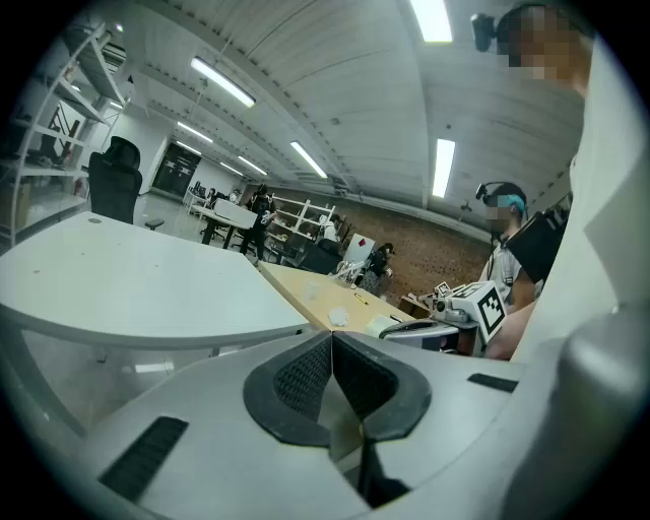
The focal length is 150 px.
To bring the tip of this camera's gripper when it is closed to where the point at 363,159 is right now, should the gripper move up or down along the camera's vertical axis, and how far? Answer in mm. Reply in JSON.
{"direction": "up", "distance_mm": 1995}

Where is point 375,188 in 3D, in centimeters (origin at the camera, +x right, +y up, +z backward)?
(118.0, 174.6, -353.2)

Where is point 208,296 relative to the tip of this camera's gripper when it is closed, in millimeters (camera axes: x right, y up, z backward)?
(-301, -40, -207)

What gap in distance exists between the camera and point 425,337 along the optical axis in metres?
0.16

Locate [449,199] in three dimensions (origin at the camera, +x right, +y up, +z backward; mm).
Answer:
(2382, 1156, -2435)

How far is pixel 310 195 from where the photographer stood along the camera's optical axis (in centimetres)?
472.3

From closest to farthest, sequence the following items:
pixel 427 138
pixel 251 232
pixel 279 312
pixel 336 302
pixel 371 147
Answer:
pixel 279 312
pixel 336 302
pixel 427 138
pixel 371 147
pixel 251 232

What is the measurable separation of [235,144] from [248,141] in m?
0.82

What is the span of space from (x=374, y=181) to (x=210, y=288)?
146.47 inches

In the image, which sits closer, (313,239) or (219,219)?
(219,219)

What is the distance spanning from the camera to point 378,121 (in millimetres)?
1628

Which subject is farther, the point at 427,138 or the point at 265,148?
the point at 265,148

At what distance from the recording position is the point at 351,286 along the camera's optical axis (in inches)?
44.60

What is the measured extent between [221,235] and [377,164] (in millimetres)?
4124

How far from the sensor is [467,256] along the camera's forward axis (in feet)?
8.65

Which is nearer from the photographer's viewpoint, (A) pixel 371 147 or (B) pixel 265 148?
(A) pixel 371 147

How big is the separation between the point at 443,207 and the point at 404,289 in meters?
1.99

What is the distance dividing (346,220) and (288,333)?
12.741ft

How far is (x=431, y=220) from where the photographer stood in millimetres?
3031

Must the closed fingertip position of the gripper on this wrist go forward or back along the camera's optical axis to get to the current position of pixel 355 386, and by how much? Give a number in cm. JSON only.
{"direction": "back", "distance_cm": 3.4}

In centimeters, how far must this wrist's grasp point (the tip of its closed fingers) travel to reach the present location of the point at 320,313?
46.0

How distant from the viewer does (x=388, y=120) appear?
1.53m

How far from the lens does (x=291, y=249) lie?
368.1cm

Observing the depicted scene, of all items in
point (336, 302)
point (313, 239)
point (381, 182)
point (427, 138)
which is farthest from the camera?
point (313, 239)

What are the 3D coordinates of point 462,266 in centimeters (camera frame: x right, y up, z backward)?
(287.6, -17.5, -265.3)

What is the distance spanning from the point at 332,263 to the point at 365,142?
2.15m

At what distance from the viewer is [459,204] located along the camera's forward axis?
2369 millimetres
